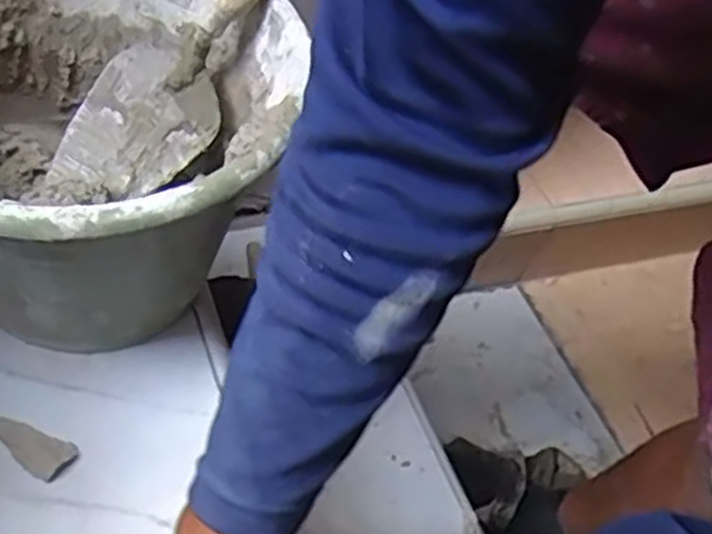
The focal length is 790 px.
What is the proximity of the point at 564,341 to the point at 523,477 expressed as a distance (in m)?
0.289

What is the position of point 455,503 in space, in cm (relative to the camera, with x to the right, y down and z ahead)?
(9.0, 22.9, 80.3)

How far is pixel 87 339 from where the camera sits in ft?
1.810

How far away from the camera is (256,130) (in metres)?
0.455

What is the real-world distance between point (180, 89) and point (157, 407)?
0.232 m

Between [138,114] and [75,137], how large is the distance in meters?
0.049

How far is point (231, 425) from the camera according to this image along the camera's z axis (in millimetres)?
369

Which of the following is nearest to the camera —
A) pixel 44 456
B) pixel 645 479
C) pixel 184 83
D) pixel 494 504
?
pixel 44 456

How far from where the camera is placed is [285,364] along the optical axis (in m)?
0.359

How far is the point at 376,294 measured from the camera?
1.170 ft

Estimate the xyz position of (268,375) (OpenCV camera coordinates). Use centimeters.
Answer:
(-4.1, 4.9, 36.0)

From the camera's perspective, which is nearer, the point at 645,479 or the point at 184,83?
the point at 184,83

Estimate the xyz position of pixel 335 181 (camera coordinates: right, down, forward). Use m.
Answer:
(-0.011, -0.037, 0.347)

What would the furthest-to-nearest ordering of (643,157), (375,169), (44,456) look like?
(643,157)
(44,456)
(375,169)

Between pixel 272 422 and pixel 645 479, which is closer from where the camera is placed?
pixel 272 422

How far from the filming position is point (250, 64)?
559 mm

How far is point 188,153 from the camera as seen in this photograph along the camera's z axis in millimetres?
558

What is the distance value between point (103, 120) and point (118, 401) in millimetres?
204

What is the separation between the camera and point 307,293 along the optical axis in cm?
35.6

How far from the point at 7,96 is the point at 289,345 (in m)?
0.381

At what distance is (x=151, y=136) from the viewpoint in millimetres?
552

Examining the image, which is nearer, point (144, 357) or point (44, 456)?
point (44, 456)

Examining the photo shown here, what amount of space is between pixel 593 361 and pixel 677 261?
0.791 ft
